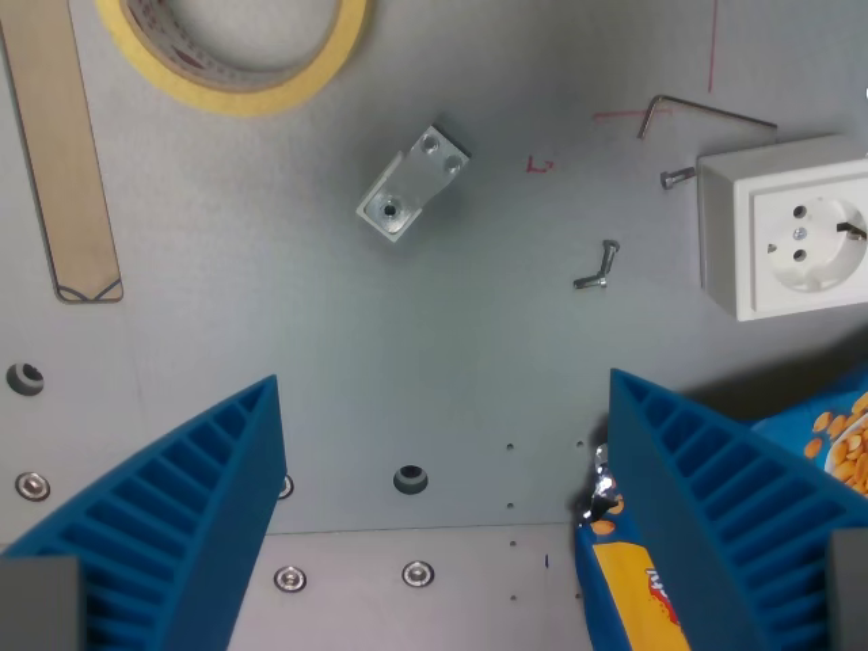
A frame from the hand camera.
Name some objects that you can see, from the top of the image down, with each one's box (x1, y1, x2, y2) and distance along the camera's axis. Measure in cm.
1. yellow tape roll: [96, 0, 369, 117], 30.4 cm
2. wooden strip: [0, 0, 123, 304], 34.7 cm
3. metal bracket: [357, 126, 471, 241], 34.3 cm
4. silver screw: [422, 134, 439, 155], 33.3 cm
5. white power socket: [698, 137, 868, 320], 34.1 cm
6. silver screw: [660, 167, 697, 190], 36.7 cm
7. blue snack bag: [751, 366, 868, 495], 37.4 cm
8. silver screw: [15, 472, 50, 502], 43.2 cm
9. silver screw: [401, 560, 434, 587], 45.0 cm
10. silver screw: [274, 566, 307, 593], 45.1 cm

